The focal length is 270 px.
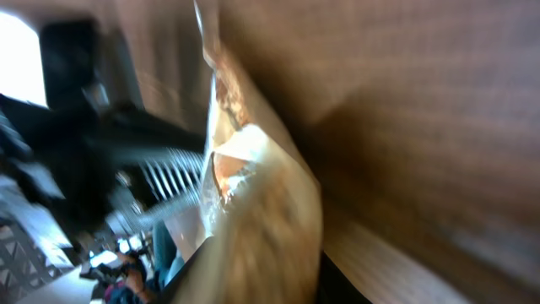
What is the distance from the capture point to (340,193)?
10.6 cm

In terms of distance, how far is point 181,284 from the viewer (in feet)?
0.199

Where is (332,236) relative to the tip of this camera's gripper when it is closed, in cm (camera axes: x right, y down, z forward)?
(2.8, 0.2, 2.3)

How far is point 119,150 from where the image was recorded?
5.75 inches

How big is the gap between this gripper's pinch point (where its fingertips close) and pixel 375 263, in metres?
0.041

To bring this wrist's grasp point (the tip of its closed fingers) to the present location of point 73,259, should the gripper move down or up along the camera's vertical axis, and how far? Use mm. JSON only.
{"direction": "down", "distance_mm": 25}

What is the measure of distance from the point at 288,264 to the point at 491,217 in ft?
0.165

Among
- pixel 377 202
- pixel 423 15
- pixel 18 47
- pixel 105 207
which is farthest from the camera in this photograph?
pixel 105 207

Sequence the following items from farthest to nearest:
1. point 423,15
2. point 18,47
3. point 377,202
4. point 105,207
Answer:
point 105,207 → point 18,47 → point 377,202 → point 423,15

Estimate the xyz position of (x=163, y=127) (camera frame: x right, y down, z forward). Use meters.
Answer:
(-0.065, -0.014, 0.170)

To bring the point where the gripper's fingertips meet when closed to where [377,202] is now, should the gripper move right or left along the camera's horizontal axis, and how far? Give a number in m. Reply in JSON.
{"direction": "right", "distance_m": 0.037}

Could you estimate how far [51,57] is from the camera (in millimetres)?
126

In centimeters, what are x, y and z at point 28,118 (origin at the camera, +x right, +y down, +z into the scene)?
(-13.3, -1.8, 15.1)

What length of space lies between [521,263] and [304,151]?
0.074 m

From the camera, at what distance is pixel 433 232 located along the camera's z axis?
0.078 meters

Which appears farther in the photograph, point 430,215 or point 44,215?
point 44,215

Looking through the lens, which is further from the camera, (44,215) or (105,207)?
(105,207)

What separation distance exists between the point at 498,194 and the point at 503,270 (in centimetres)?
2.0

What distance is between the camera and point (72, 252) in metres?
0.148

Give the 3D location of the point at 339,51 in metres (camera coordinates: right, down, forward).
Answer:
(0.023, -0.032, 0.088)

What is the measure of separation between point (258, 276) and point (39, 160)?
12.3cm

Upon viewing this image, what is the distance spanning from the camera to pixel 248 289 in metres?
0.069

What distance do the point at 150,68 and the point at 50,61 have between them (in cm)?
19.7

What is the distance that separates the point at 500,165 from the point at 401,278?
52 millimetres

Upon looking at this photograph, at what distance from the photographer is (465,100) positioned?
6.2 cm

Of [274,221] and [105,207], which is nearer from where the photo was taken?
[274,221]

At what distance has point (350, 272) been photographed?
0.372 ft
